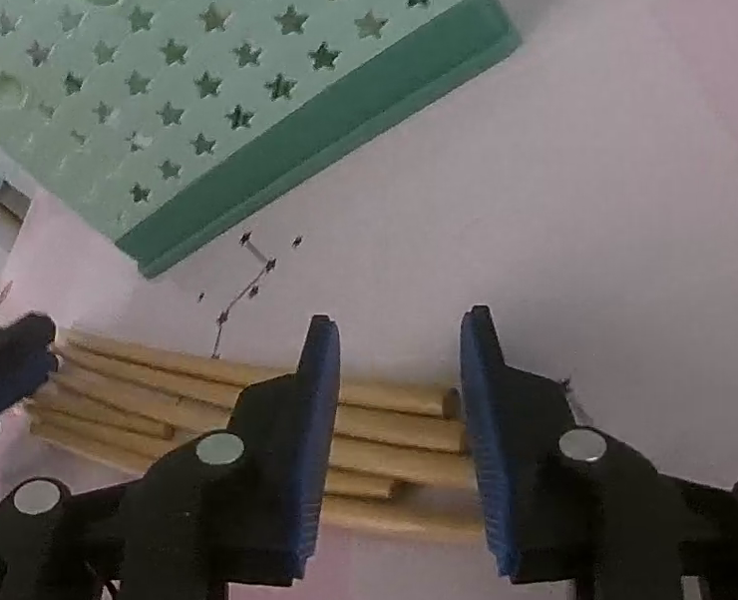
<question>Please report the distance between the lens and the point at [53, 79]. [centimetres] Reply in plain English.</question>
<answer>From where the picture was taken, the point at [53, 79] is about 18 cm away.</answer>
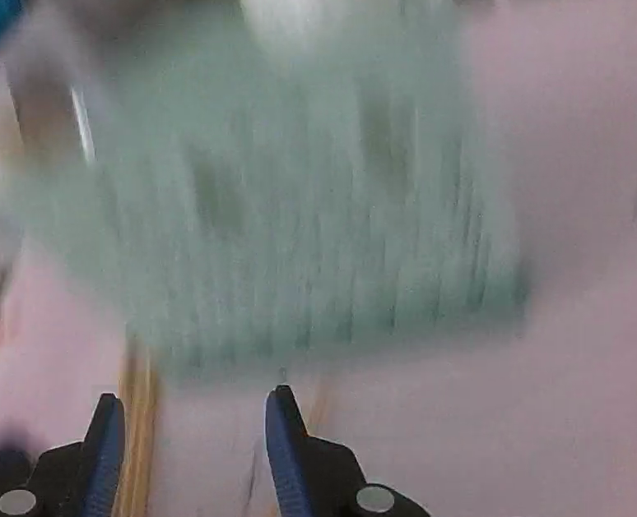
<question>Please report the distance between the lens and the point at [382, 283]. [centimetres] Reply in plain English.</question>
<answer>From where the picture was taken, the point at [382, 283] is about 20 cm away.</answer>
